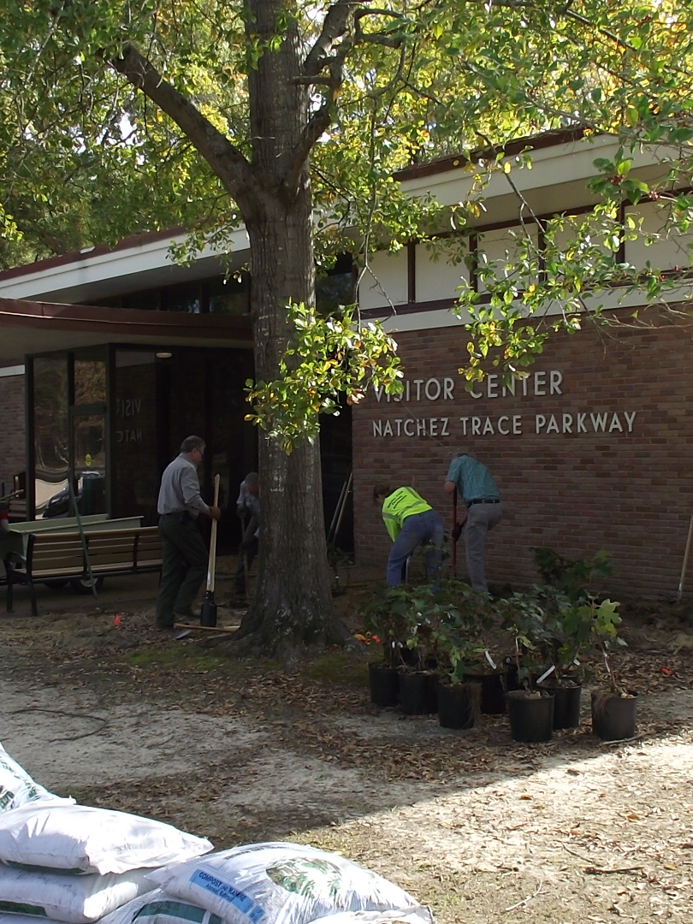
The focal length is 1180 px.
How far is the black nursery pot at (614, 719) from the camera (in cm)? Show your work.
Opposite edges: (614, 692), (614, 740)
True size ≈ 27.3 cm
Size in pixels = 740 - 692 = 48 px
Depth = focal length * true size / size in pixels = 1180 * 27.3 / 48 = 671.1 cm
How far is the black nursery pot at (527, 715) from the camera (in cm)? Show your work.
Opposite edges: (530, 690), (530, 742)
True size ≈ 29.8 cm
Size in pixels = 742 - 690 = 52 px
Depth = focal length * true size / size in pixels = 1180 * 29.8 / 52 = 676.2 cm
